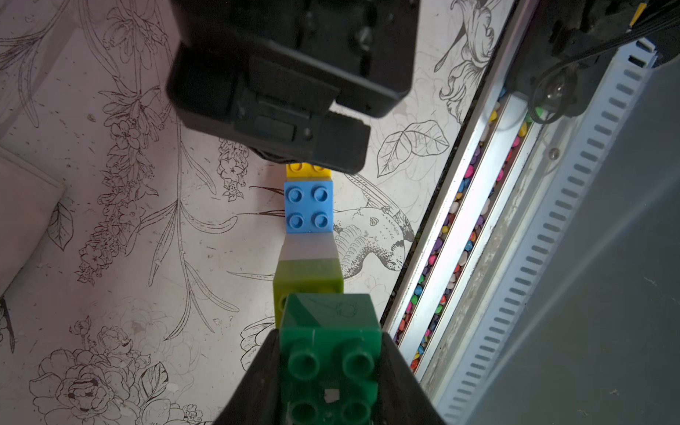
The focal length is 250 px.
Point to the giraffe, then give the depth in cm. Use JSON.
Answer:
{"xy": [307, 210], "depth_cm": 15.8}

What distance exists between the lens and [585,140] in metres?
0.225

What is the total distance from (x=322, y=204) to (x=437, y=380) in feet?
0.791

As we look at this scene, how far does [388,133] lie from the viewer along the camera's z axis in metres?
0.211

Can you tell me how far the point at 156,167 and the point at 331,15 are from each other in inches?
7.85

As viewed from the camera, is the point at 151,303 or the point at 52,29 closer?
the point at 52,29

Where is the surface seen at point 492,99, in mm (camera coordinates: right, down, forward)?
(128, -89, 211)

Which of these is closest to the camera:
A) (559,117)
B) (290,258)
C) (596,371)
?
(290,258)

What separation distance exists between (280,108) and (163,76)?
0.549ft

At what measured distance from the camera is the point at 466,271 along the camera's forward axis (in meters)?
0.251

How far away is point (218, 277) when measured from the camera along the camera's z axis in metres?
0.226

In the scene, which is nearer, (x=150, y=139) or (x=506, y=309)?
(x=150, y=139)

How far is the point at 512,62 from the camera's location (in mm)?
206

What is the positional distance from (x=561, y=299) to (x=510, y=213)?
11.4 cm

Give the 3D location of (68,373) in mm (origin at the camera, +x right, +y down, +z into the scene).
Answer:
(-267, 148, 234)

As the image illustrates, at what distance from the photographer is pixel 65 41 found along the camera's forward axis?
0.555 feet

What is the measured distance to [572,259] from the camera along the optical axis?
25.6 centimetres

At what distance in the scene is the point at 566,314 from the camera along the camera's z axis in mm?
273
